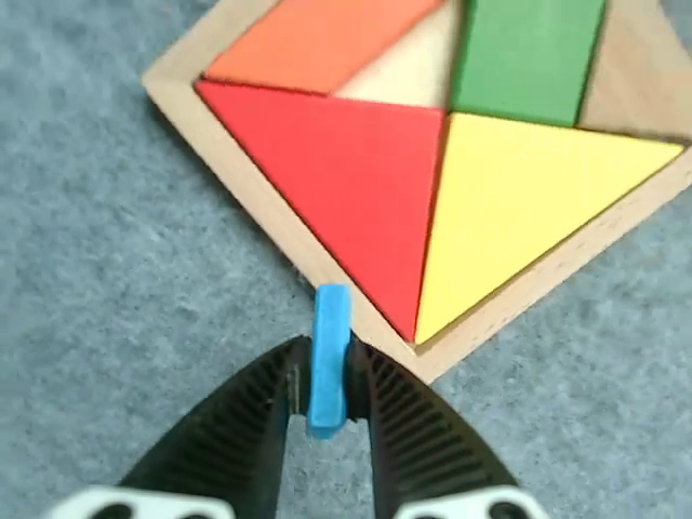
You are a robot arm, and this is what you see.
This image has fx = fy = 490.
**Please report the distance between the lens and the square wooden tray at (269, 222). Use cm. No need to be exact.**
14 centimeters.

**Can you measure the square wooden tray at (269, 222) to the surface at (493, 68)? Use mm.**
75 millimeters.

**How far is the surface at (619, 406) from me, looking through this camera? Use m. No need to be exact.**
0.17 meters.

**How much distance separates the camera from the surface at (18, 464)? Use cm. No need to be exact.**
16 centimeters.

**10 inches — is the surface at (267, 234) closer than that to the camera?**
Yep.

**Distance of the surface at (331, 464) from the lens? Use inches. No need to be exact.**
7 inches.

